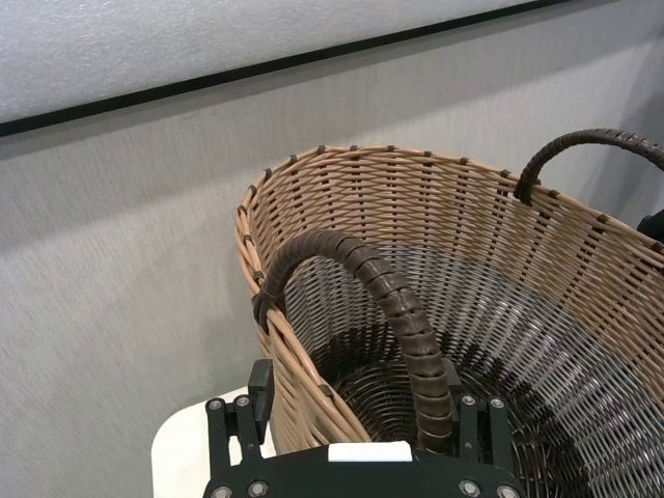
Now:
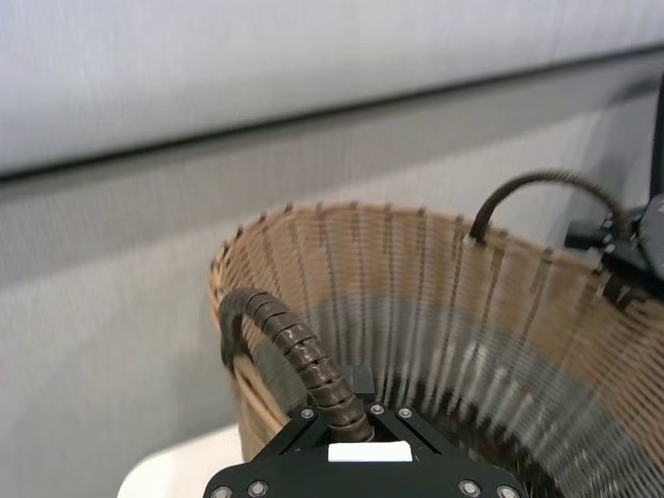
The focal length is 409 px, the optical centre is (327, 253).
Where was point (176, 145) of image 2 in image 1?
[189, 88]
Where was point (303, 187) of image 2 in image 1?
[325, 133]
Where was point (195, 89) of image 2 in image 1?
[205, 24]
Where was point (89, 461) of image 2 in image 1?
[125, 414]
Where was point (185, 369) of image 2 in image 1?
[211, 326]
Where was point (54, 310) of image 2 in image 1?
[77, 267]
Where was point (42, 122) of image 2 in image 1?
[44, 65]
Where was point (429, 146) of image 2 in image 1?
[459, 86]
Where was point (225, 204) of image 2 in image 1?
[243, 154]
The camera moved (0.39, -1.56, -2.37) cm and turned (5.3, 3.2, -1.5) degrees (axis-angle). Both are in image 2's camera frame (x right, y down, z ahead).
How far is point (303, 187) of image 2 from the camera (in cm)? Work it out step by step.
Same point in image 1: (325, 133)
Lens distortion: small
Without the rotation = (325, 133) rotated by (-5.3, -3.2, 1.5) degrees = (305, 173)
Disparity in y = 173 - 187 = -14 px
Pixels from centre = 173 - 253 = -80 px
Depth = (focal length × move down - pixels from centre × move ahead) / disparity = (409 × (-1.56) - (-80) × (-2.37)) / (-14) = (-638.04 - 189.6) / (-14) = -827.64 / (-14) = 59.1 cm
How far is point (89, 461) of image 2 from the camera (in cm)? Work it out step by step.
Same point in image 1: (125, 414)
Lens distortion: small
Without the rotation = (125, 414) rotated by (-5.3, -3.2, 1.5) degrees = (81, 459)
Disparity in x = 81 - 89 = -8 px, too small to triangulate
Depth ≈ 59.5 cm
